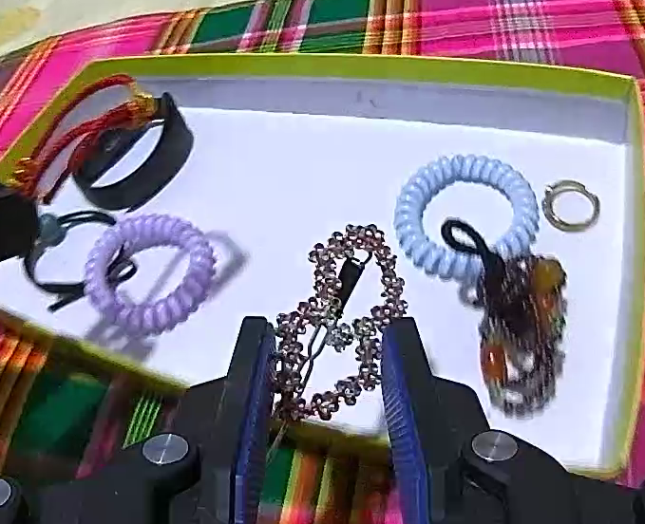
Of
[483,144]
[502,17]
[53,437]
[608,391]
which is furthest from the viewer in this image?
[502,17]

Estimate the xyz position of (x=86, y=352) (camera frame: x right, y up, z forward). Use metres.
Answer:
(-0.078, -0.032, 0.182)

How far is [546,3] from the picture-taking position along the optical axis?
280 millimetres

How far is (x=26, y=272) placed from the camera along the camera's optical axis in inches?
9.74

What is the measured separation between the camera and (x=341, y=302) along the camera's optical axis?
0.130m

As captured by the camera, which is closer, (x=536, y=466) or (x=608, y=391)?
(x=536, y=466)

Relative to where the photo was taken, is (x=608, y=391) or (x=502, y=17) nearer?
(x=608, y=391)

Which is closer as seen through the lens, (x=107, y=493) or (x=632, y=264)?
(x=107, y=493)

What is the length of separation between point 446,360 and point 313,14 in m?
0.230

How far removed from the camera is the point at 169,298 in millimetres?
212

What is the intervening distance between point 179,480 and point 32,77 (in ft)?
1.272

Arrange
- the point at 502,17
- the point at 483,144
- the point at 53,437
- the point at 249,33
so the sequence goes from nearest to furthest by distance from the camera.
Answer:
the point at 53,437
the point at 483,144
the point at 502,17
the point at 249,33

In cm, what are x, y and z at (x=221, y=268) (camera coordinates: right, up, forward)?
(-3.9, -0.3, 22.6)

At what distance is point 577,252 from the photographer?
19.2 cm

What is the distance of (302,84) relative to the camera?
0.841ft

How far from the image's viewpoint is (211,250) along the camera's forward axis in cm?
22.5

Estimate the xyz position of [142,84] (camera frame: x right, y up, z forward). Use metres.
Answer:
(-0.097, 0.094, 0.292)

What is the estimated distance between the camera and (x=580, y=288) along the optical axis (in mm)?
185

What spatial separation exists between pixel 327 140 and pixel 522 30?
0.396 ft

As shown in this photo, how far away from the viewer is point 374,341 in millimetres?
126

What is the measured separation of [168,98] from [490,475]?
249mm

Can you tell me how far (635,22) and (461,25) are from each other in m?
0.096

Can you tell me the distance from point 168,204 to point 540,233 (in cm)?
15.8
